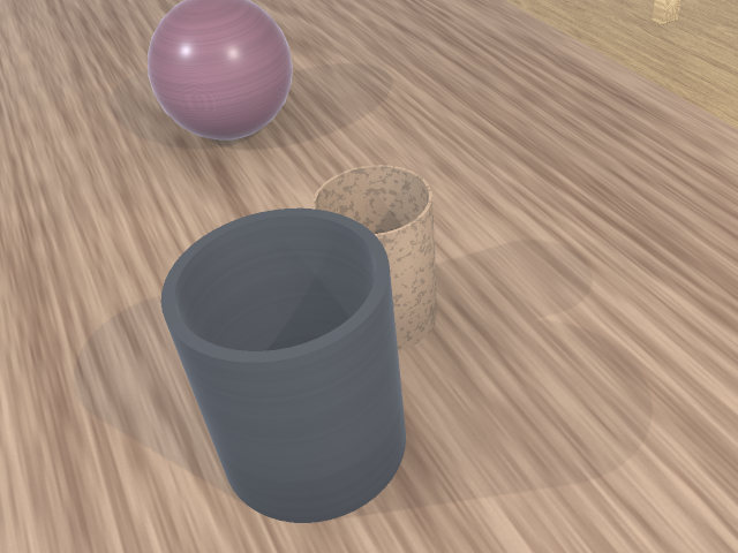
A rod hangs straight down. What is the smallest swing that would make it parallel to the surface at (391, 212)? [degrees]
0 degrees
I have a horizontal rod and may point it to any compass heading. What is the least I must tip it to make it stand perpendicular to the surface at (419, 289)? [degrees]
1 degree
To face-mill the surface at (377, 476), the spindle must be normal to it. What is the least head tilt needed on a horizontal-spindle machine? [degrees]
1 degree
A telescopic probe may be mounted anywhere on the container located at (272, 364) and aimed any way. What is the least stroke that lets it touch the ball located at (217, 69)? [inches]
5.4 inches
